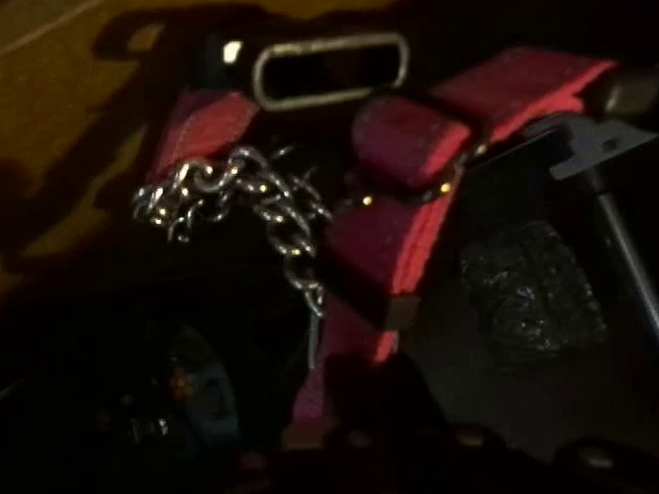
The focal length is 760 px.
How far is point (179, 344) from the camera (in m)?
0.371
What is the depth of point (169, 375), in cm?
37.2
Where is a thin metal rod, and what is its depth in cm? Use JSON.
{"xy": [644, 279], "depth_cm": 40.7}
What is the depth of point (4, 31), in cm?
17.4
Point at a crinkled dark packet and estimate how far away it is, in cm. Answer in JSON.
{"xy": [529, 295], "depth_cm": 44.0}
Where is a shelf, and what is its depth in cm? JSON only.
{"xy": [49, 69], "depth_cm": 18.5}
